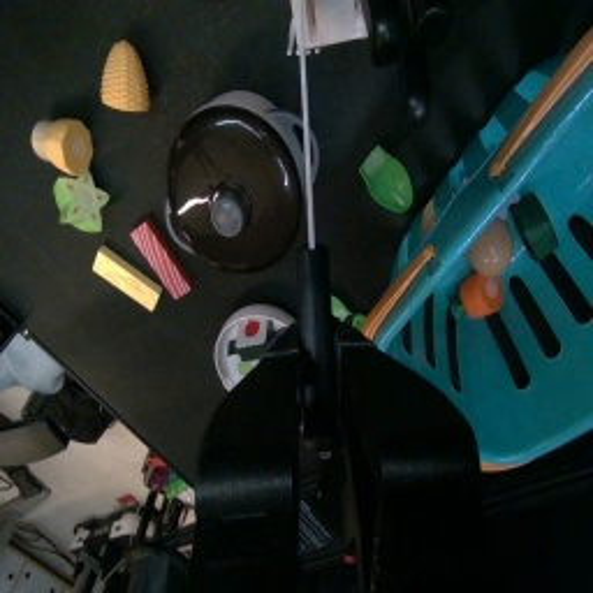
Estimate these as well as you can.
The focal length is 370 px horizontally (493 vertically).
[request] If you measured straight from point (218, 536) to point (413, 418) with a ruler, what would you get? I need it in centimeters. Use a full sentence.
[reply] The actual distance between point (218, 536) and point (413, 418) is close to 4.4 cm.
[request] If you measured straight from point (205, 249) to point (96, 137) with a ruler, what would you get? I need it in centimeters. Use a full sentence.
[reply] The actual distance between point (205, 249) and point (96, 137) is close to 14.3 cm.
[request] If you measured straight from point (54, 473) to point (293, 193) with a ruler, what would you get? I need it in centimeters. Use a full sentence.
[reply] The actual distance between point (54, 473) and point (293, 193) is close to 213.7 cm.
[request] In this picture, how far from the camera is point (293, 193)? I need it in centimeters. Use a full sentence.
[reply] Looking through the camera, point (293, 193) is about 28.7 cm away.
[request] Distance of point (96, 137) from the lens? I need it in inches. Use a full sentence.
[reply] The camera sees point (96, 137) at a depth of 13.7 in.
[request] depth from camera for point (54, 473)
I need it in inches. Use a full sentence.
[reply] The camera sees point (54, 473) at a depth of 72.8 in.
